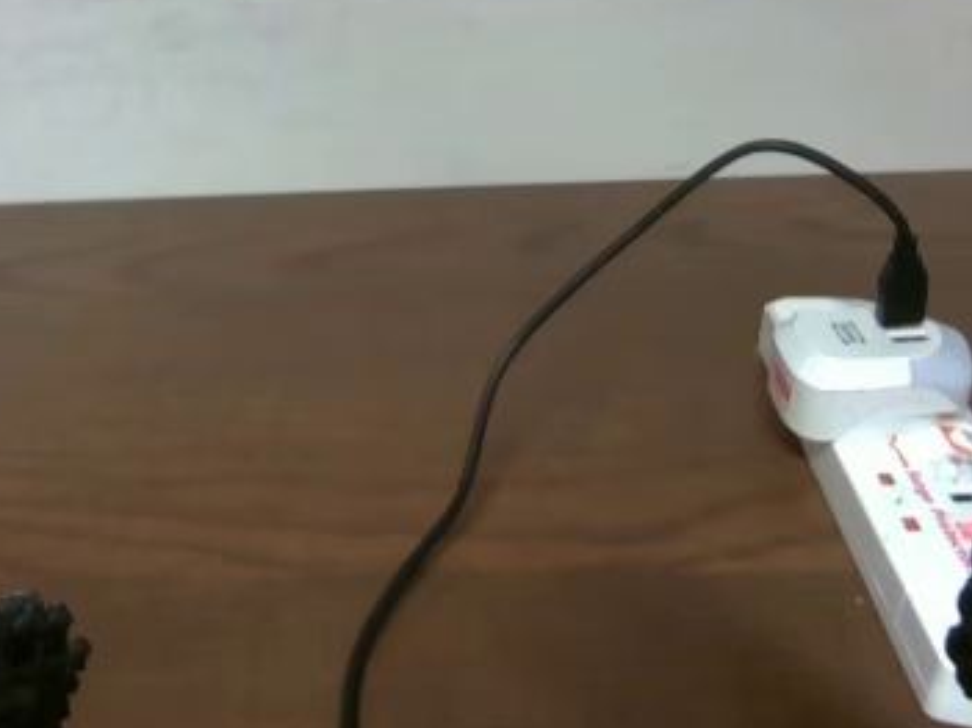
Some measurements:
fingertip plane to the white adapter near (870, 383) - 0.214m.
the white adapter horizontal offset from tool tip - 0.140m right.
